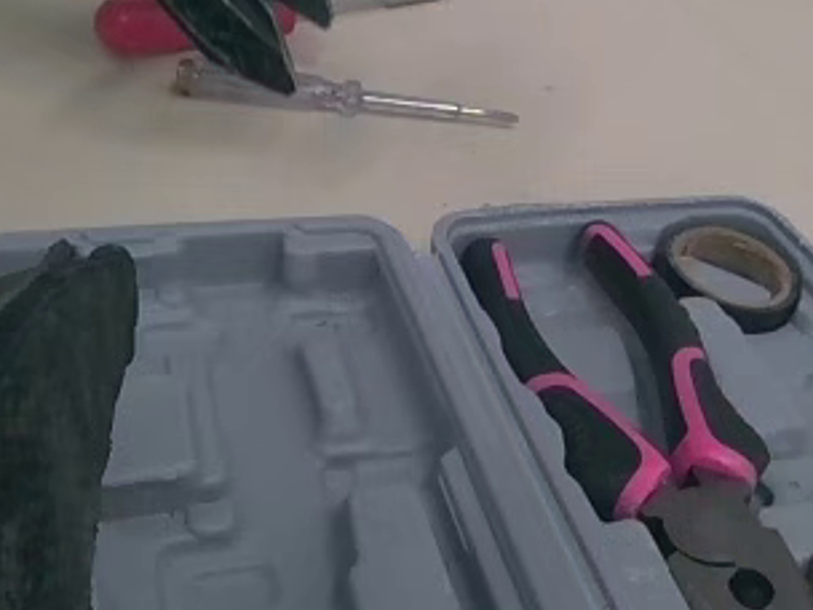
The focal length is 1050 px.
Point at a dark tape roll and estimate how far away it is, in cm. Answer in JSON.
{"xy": [734, 252], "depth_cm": 31.4}
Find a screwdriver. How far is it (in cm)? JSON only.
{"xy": [132, 25], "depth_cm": 38.9}
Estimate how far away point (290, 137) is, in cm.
36.0
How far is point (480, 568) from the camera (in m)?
0.199
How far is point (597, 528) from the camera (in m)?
0.210
